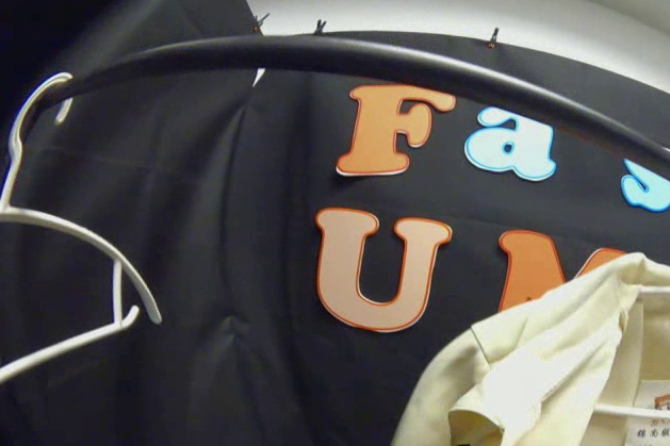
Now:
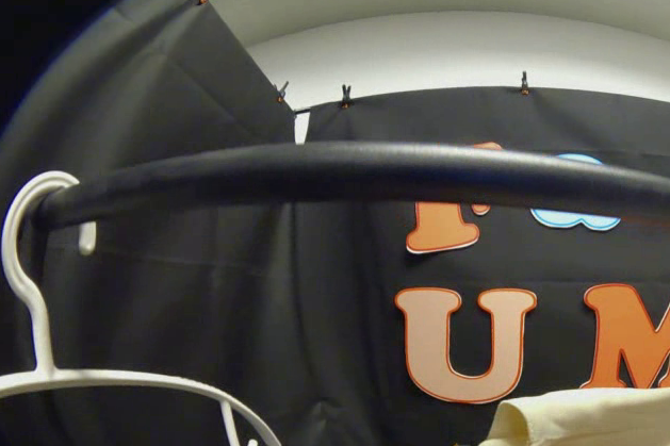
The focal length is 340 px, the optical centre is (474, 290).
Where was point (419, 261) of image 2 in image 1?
[346, 183]
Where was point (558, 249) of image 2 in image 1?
[484, 190]
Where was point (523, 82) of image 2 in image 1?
[493, 37]
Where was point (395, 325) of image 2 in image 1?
[312, 243]
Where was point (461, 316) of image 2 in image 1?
[376, 240]
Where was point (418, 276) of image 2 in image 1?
[342, 197]
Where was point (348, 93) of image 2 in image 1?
[322, 27]
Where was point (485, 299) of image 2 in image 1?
[401, 226]
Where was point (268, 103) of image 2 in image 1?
[244, 30]
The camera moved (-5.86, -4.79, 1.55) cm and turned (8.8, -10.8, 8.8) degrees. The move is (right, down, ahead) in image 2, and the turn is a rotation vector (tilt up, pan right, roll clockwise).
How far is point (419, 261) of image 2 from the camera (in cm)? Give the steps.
In image 1: (346, 183)
Lens distortion: too large to triangulate
Depth by eye ≈ 78.0 cm
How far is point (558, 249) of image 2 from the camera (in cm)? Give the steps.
In image 1: (484, 190)
Lens distortion: too large to triangulate
Depth by eye ≈ 74.1 cm
